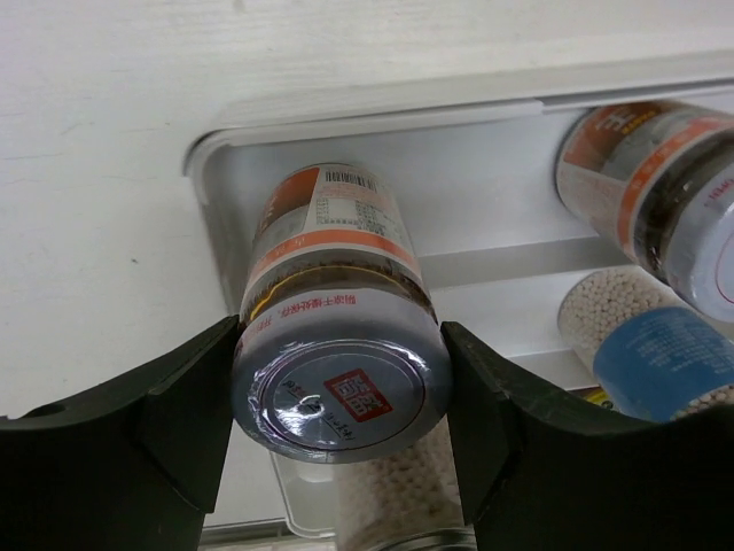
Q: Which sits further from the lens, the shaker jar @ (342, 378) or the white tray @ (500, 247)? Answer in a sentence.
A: Of the white tray @ (500, 247) and the shaker jar @ (342, 378), the more distant from the viewpoint is the white tray.
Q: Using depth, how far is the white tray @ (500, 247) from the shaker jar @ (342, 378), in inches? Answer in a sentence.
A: The actual distance between the white tray @ (500, 247) and the shaker jar @ (342, 378) is close to 6.1 inches.
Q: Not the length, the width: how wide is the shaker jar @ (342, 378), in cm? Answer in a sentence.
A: The breadth of the shaker jar @ (342, 378) is about 5.5 centimetres.
